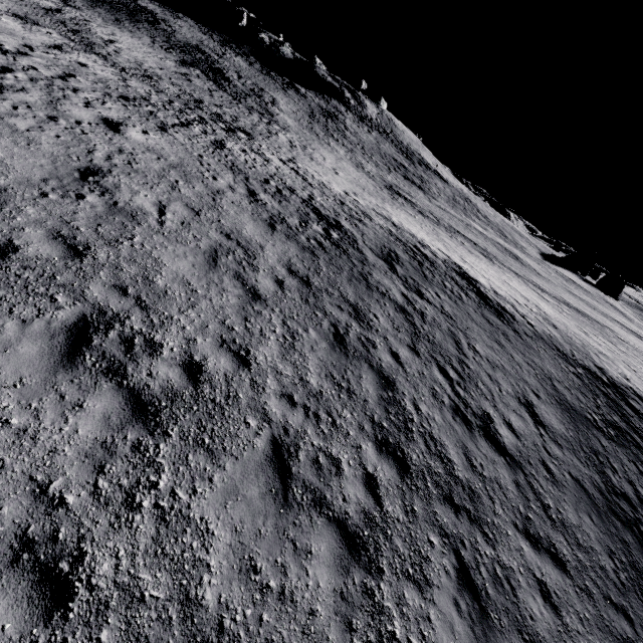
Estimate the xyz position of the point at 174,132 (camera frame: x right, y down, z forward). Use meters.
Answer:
(-6.92, -8.90, 15.11)

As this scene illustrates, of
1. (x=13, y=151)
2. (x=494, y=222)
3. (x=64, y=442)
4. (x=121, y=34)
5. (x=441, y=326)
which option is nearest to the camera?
(x=64, y=442)

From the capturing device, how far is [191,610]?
3904mm

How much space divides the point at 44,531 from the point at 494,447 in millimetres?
9462

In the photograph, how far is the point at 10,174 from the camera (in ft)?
24.5

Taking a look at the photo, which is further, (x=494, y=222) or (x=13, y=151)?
(x=494, y=222)

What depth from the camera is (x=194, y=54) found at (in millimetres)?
41094

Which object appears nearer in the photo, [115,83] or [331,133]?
[115,83]

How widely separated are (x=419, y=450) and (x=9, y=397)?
7.53 metres

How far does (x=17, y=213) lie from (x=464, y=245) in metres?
32.3

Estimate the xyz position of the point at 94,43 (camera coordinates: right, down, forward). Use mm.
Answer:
(-17298, -21210, 24547)

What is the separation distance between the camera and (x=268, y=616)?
13.8 ft

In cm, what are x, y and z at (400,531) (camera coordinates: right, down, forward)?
(145, 387, 591)

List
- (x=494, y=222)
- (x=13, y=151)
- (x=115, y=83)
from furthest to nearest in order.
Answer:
(x=494, y=222)
(x=115, y=83)
(x=13, y=151)

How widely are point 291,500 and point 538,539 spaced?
6.05 metres

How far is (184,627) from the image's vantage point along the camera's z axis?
3.78 metres

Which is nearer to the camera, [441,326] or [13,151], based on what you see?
[13,151]

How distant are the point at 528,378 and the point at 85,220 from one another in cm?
1528

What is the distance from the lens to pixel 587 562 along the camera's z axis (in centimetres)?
745

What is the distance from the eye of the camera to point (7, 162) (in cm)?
771

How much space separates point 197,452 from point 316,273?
7.16 metres

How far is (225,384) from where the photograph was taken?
6.27 m

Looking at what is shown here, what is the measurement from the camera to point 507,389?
1130cm
